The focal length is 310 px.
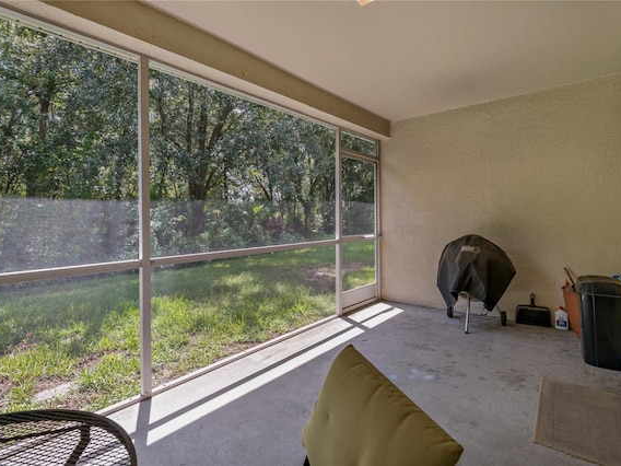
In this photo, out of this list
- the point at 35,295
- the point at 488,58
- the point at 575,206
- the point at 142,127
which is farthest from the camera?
the point at 575,206

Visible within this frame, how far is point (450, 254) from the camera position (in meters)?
3.73

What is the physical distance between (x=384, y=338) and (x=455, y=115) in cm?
310

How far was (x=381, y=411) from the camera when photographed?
82cm

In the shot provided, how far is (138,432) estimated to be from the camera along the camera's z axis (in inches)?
76.9

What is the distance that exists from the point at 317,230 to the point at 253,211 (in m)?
1.07

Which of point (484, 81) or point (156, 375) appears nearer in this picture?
point (156, 375)

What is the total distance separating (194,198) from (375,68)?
7.00 ft

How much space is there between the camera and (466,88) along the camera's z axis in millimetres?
3544

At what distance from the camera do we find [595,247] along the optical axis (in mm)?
3396

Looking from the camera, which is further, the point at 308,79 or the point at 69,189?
the point at 308,79

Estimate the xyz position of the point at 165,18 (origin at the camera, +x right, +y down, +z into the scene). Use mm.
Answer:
(-1023, -1522, 2241)

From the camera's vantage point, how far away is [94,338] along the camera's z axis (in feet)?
7.12

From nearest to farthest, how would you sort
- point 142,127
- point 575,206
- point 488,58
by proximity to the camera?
point 142,127 → point 488,58 → point 575,206

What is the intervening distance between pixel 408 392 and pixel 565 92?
3.71 m

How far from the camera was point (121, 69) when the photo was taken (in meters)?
2.27

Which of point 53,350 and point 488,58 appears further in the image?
point 488,58

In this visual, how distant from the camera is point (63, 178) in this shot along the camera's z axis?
6.62ft

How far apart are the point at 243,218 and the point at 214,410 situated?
165 cm

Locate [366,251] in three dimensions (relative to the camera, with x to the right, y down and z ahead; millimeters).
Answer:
(880, 279, 4838)

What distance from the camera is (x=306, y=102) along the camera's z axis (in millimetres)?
3373

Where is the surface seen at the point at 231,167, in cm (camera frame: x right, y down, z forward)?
(-74, -62, 297)

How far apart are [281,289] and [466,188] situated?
110 inches
